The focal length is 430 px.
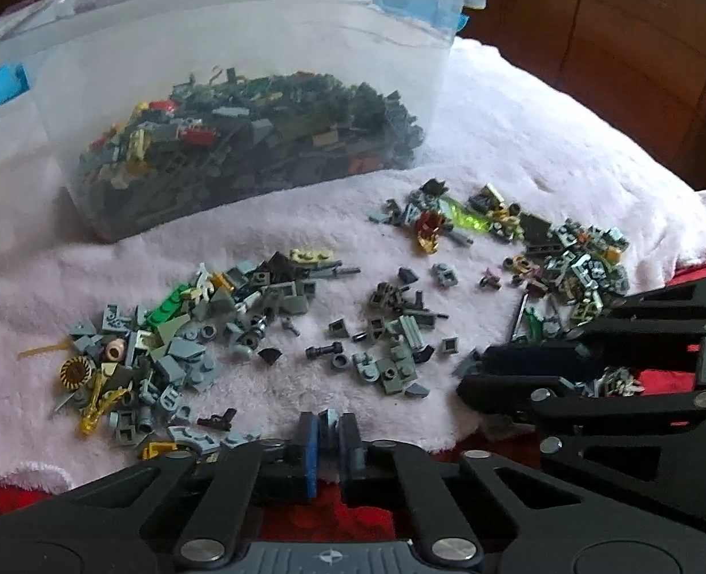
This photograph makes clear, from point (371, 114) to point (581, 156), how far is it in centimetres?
23.0

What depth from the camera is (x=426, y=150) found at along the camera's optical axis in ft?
1.062

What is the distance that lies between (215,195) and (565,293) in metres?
0.213

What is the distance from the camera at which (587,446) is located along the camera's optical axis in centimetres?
10.8

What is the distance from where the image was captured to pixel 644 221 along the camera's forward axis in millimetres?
286

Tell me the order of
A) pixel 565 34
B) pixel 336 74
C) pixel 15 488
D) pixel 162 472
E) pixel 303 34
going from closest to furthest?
1. pixel 162 472
2. pixel 15 488
3. pixel 303 34
4. pixel 336 74
5. pixel 565 34

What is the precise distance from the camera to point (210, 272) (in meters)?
0.216

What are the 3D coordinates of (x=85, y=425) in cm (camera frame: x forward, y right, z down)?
(14.1, -10.7, 5.4)

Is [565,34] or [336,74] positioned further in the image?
[565,34]

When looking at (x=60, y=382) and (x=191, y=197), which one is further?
(x=191, y=197)

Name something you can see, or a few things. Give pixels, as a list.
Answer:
- small grey brick (328, 423)

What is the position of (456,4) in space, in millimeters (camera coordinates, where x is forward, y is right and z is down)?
(212, 64, -172)

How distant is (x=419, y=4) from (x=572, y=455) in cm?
23.4

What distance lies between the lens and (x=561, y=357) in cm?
16.0

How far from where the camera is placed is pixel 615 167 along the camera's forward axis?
35.8 centimetres

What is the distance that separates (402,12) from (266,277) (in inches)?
6.66

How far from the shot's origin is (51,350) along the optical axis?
6.68 inches

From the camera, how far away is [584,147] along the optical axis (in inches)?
14.73
